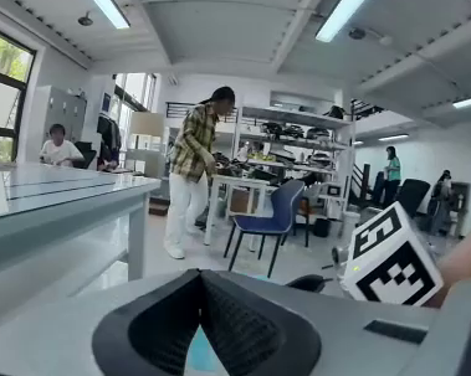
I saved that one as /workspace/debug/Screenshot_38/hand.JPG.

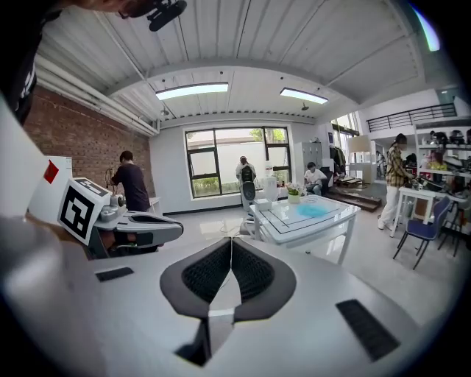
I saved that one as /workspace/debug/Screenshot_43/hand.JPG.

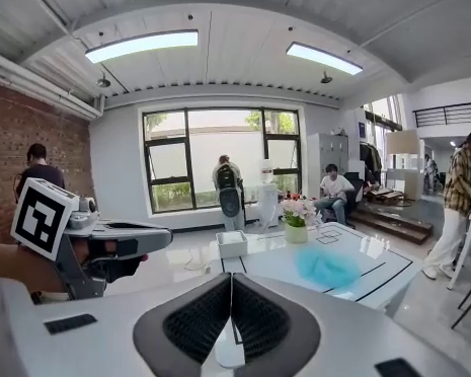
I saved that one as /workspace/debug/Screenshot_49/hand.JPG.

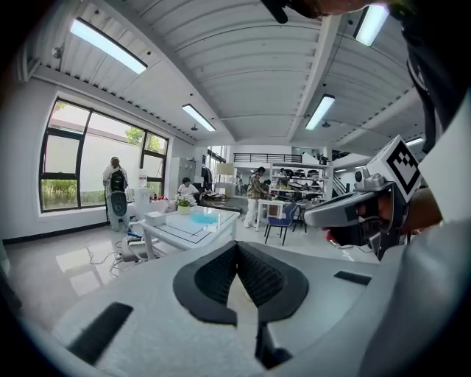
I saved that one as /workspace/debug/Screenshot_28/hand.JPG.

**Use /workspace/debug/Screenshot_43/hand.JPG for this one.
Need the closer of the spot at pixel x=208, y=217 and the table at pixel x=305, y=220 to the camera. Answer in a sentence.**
Pretty sure it's the table at pixel x=305, y=220.

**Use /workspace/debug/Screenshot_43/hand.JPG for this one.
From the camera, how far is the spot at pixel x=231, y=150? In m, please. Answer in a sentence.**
I'd estimate 3.53 meters.

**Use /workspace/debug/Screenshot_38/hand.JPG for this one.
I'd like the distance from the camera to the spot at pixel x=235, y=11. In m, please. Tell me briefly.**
Somewhere near 1.89 meters.

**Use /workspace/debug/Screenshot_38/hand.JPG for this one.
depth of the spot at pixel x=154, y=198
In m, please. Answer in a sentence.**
It's 2.99 meters away.

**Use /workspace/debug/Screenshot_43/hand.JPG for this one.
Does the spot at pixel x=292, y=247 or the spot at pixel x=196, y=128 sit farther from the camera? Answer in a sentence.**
The spot at pixel x=196, y=128 is farther.

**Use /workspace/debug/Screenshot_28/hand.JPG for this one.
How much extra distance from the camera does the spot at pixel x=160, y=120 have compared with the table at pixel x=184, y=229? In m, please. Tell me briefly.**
Approximately 2.03 meters.

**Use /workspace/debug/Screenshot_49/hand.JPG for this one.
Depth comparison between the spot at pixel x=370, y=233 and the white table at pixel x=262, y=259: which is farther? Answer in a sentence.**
That's the spot at pixel x=370, y=233.

